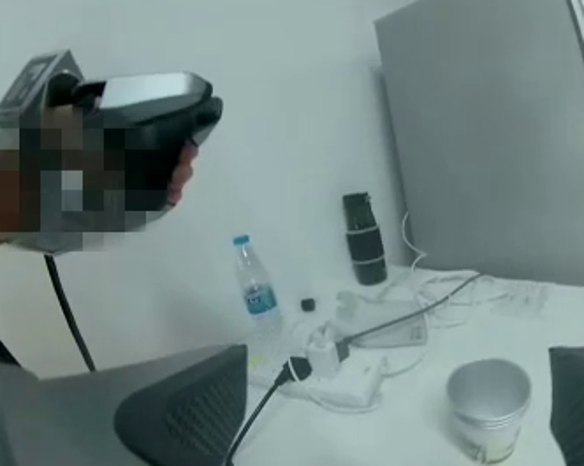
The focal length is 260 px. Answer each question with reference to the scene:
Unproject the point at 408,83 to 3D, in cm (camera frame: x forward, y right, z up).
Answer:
(57.7, 27.4, 38.9)

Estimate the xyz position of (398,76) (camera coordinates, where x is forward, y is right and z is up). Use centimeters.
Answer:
(59.4, 25.2, 41.5)

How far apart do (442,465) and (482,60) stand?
73.0 centimetres

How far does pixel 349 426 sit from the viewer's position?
0.305m

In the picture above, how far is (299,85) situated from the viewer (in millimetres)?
647

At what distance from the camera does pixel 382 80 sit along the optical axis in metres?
0.767

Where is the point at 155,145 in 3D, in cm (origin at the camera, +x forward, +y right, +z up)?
(22.6, -11.8, 7.1)

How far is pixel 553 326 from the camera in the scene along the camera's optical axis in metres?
0.282

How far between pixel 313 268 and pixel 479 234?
431 mm

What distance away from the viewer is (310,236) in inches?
26.84

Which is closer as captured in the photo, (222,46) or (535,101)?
(535,101)

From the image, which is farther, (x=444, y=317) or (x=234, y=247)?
(x=234, y=247)

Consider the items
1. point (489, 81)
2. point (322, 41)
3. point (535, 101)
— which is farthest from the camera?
point (322, 41)

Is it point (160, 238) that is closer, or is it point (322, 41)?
point (160, 238)

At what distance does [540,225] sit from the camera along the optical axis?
0.410 m

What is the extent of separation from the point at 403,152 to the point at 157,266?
62.6 cm

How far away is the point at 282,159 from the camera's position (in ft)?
2.102

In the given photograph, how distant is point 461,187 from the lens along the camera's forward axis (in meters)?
0.542

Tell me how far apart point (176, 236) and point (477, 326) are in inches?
23.31

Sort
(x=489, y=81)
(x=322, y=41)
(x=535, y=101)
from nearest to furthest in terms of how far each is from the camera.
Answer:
(x=535, y=101) < (x=489, y=81) < (x=322, y=41)

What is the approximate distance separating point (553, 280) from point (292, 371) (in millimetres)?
593

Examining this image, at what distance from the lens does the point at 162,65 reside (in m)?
0.512

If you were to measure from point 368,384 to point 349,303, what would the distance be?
0.206 meters
